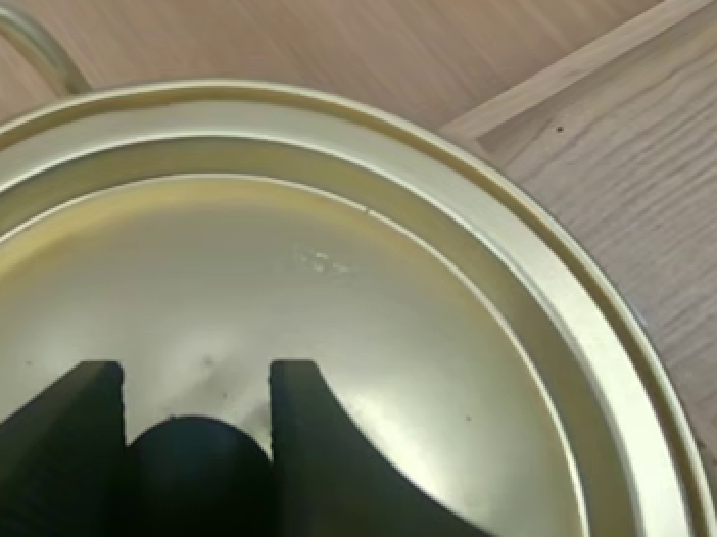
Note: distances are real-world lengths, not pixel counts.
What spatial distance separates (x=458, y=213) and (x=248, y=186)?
4.3 centimetres

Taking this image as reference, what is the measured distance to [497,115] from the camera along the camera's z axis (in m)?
0.230

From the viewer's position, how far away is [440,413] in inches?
5.87

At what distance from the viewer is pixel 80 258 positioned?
0.504ft

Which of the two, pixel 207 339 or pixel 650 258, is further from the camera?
pixel 650 258

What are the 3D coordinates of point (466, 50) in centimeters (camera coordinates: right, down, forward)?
(3.6, -7.4, 26.7)

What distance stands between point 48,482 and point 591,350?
0.102 m

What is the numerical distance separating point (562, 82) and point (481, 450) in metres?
0.131

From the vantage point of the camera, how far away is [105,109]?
15.8cm

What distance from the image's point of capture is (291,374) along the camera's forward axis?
0.398 ft

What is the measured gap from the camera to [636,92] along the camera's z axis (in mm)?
257

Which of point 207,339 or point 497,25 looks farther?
point 497,25

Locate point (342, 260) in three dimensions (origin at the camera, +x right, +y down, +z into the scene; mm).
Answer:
(-3, -2, 159)

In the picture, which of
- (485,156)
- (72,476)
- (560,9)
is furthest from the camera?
(560,9)

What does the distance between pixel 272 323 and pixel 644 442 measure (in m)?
0.070

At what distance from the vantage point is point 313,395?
4.45 inches

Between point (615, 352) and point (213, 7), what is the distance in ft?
0.582

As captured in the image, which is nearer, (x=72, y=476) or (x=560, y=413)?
(x=72, y=476)

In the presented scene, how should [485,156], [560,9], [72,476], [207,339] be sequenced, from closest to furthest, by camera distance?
[72,476], [207,339], [485,156], [560,9]

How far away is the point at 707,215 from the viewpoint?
245 millimetres

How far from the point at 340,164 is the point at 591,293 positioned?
0.055 meters

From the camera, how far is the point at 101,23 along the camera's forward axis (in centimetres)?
25.3

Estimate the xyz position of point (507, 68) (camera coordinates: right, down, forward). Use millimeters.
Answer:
(49, -67, 266)
